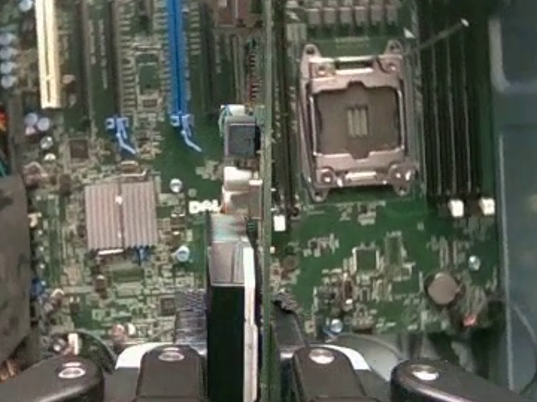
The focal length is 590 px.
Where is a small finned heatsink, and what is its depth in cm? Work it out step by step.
Location: (121, 216)
Opposite edges: (119, 177), (122, 248)
Size in the image = sqrt((122 - 119)**2 + (248 - 177)**2) = 71 px
True size ~ 4.6 cm
Distance from the camera = focal length * true size / size in the image = 590 * 4.6 / 71 = 38.2 cm
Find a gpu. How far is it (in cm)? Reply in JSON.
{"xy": [234, 317], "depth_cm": 12.4}
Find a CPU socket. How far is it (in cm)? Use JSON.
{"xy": [357, 124], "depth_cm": 38.4}
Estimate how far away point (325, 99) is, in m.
0.383
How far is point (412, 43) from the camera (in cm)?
38.6
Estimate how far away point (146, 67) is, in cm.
38.2
